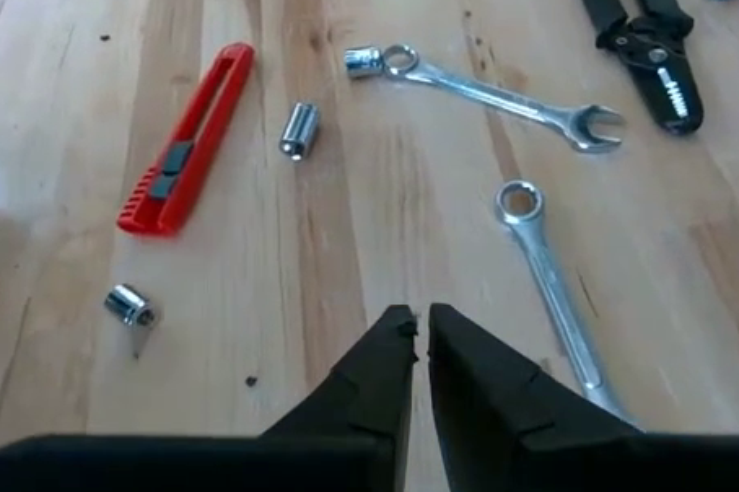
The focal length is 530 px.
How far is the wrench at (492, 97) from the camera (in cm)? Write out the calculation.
True size ~ 14.4 cm
Edges: (348, 53), (590, 128)
Apparent size = sqrt((590 - 348)**2 + (128 - 53)**2) = 253 px
Distance = focal length * true size / apparent size = 530 * 14.4 / 253 = 30.2 cm
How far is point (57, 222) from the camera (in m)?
0.297
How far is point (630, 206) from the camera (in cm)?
24.5
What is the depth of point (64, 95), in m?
0.356
